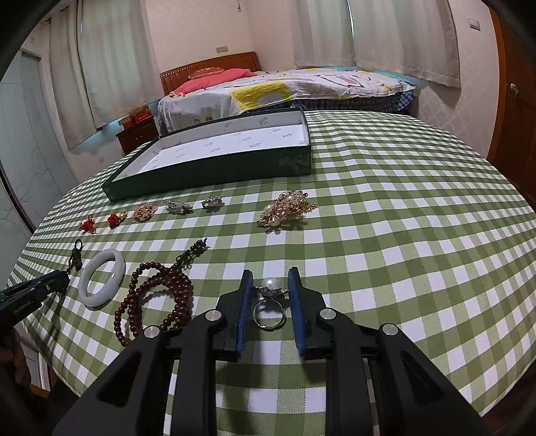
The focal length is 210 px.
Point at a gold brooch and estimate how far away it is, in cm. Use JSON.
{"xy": [291, 205], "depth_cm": 17.6}
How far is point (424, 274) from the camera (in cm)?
11.1
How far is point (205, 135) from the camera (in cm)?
39.4
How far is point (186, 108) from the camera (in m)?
0.963
